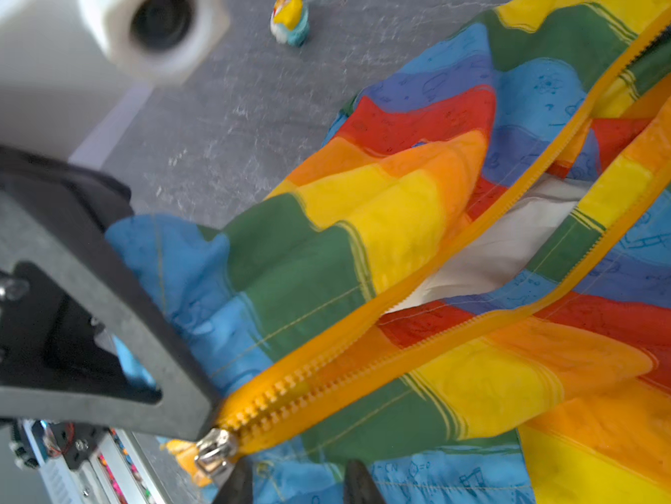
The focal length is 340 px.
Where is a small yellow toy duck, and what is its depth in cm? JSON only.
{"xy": [293, 19], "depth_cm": 41.5}
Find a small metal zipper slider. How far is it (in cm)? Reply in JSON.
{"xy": [217, 445], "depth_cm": 9.2}
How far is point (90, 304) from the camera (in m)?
0.082
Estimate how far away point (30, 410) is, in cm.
8.1
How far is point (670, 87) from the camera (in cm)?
24.9
